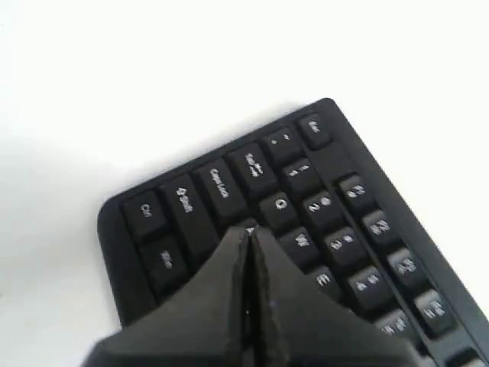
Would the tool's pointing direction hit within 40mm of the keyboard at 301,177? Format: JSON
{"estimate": true}
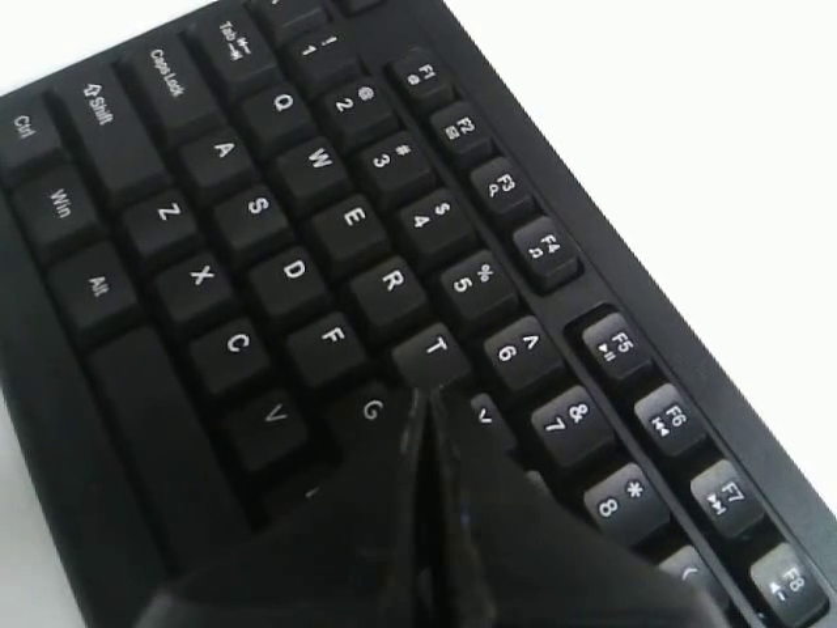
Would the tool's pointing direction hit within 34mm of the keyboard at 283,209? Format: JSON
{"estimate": false}
